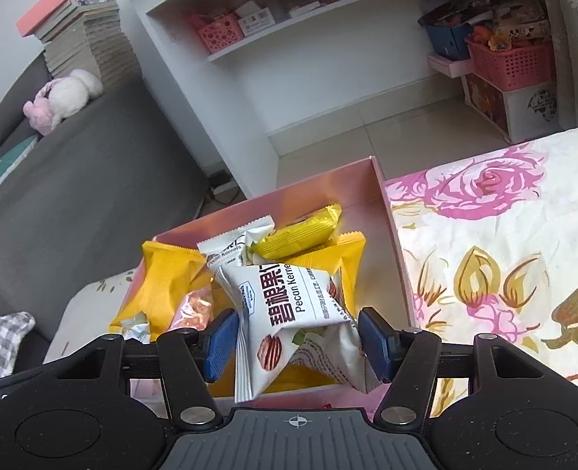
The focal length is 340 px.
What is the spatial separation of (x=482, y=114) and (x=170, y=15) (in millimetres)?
899

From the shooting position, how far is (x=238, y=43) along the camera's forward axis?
79.4cm

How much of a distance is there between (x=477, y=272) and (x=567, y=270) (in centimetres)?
6.7

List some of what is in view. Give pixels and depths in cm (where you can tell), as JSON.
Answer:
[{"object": "box", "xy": [386, 232]}, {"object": "pecan packet", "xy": [294, 310], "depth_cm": 12.5}]

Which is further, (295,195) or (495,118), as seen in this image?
(495,118)

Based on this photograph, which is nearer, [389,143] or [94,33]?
[94,33]

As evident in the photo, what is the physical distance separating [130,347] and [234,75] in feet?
3.487

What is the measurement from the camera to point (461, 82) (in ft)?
3.199

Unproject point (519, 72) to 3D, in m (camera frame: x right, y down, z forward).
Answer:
(0.527, -0.372, 0.589)

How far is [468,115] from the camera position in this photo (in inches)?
36.05

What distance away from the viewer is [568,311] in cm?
15.4

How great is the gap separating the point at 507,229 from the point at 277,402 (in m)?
0.200

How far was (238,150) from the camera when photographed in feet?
2.789

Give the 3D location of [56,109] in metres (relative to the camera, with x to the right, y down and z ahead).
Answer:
(-0.566, -0.302, 0.649)

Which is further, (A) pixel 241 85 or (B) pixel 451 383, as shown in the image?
(A) pixel 241 85

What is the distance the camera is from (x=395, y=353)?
0.298 ft

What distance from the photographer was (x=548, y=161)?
0.798 ft

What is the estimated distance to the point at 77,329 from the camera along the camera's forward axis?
1.239ft
